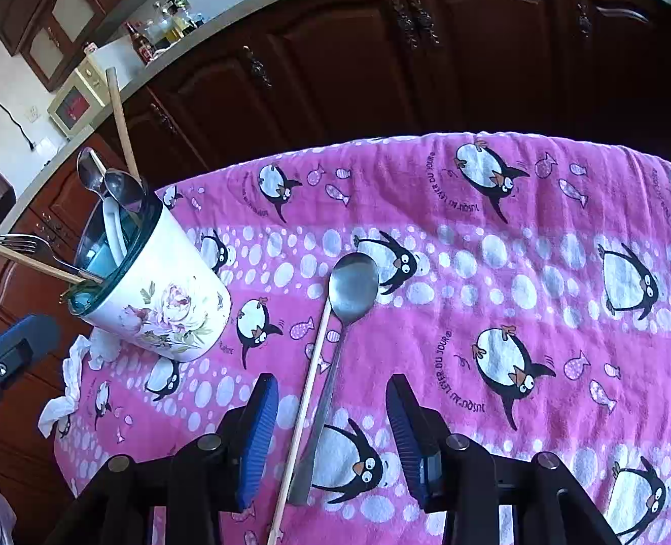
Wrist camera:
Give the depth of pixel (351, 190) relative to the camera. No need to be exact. 26 cm, roughly.
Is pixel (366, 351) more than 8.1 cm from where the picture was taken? Yes.
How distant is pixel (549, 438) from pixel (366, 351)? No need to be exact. They're about 13 cm apart.
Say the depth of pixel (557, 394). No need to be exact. Estimated at 14 cm.
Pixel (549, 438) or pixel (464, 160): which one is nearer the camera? Pixel (549, 438) is the nearer one.
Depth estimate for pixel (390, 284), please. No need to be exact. Maybe 23 cm.
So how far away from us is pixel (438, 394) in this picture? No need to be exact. The depth is 17 cm.
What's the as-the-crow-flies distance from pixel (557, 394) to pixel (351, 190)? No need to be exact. Just about 22 cm.
